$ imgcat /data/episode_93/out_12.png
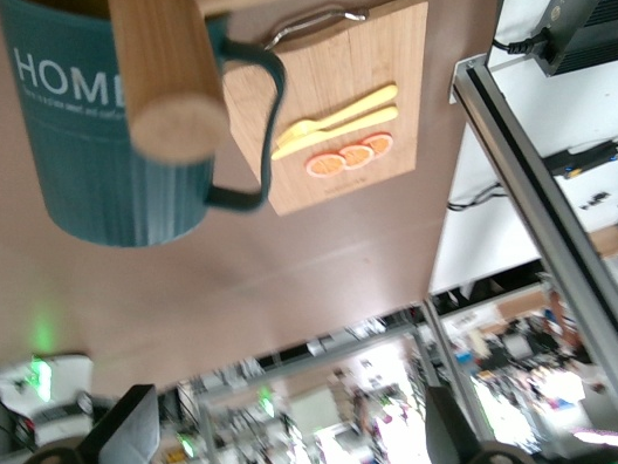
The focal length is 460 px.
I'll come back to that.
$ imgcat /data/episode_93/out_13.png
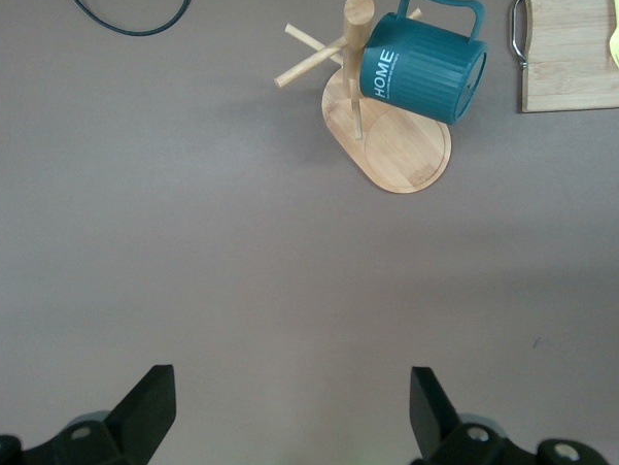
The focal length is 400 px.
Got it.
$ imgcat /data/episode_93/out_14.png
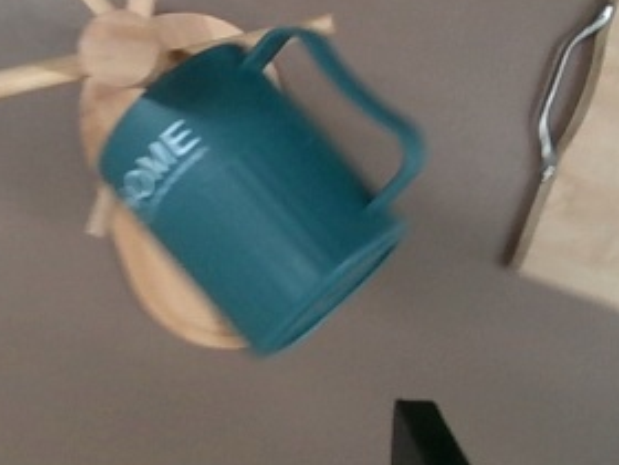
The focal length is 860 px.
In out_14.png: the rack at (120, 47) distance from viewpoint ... 25.2 cm
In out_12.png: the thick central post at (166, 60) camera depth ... 10.7 cm
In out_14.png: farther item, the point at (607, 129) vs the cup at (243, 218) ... the point at (607, 129)
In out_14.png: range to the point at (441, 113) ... 56.2 cm
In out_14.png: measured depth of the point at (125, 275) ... 55.3 cm
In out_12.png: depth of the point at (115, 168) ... 16.6 cm
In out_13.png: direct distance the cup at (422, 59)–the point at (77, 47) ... 55.4 cm
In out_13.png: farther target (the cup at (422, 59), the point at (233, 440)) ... the point at (233, 440)
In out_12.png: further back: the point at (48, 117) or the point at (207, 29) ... the point at (48, 117)
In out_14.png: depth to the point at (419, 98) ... 55.9 cm
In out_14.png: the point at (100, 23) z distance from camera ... 25.0 cm
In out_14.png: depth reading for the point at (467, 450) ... 59.9 cm
